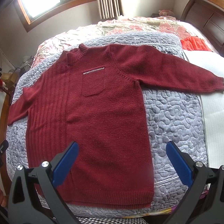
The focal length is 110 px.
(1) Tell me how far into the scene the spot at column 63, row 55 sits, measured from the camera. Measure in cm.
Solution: about 40.1 cm
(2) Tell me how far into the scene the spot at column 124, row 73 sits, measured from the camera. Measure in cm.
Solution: about 32.5 cm
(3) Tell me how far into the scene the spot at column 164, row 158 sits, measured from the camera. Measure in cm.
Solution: about 25.0 cm
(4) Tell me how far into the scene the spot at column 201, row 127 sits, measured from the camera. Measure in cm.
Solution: about 26.3 cm
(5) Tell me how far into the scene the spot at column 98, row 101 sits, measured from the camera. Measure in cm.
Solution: about 32.0 cm
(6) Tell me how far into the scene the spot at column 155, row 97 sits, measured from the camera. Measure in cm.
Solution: about 30.2 cm
